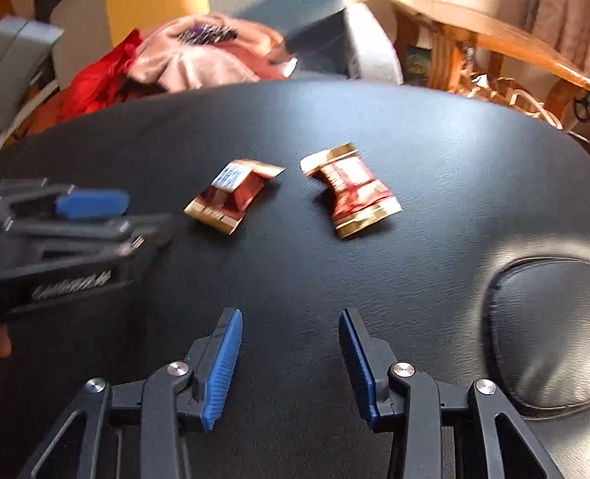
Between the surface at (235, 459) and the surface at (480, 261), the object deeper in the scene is the surface at (480, 261).
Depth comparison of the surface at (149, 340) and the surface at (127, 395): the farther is the surface at (149, 340).
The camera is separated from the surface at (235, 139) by 22.7 cm.
